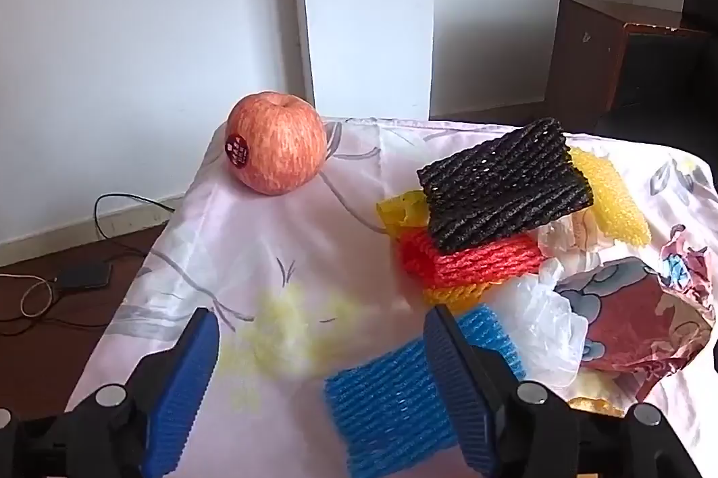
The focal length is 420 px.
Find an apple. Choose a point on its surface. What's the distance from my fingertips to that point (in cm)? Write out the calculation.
Where the fingertips would meet: at (323, 318), depth ~ 13.1 cm
Apple: at (277, 143), depth ~ 30.0 cm
Ahead = object depth - fingertip depth = 30.0 - 13.1 = 16.9 cm
Right of the fingertips ~ -3.4 cm
Down from the fingertips ~ -8.3 cm
Distance = sqrt(ahead**2 + right**2 + down**2) = sqrt(16.9**2 + (-3.4)**2 + (-8.3)**2) = 19.1 cm
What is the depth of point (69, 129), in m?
0.834
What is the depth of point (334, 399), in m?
0.188
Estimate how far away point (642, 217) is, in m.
0.220
